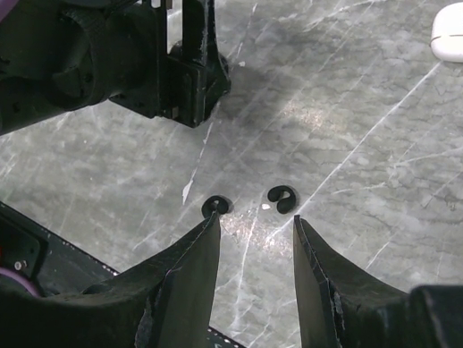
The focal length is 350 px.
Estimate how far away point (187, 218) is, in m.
0.362
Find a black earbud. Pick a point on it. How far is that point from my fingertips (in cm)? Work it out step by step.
Where the fingertips would meet: at (255, 226), depth ≈ 14.9 cm
Black earbud: at (283, 193), depth ≈ 32.9 cm
Forward = object depth - fingertip depth = 32.9 - 14.9 = 18.0 cm
Right of the fingertips ≈ 2.0 cm
Down from the fingertips ≈ -0.8 cm
Total distance = √(forward² + right² + down²) = √(18.0² + 2.0² + (-0.8)²) = 18.1 cm
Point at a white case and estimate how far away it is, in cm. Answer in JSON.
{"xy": [454, 43], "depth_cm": 27.1}
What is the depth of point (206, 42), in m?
0.251
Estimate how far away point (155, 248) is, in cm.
37.3
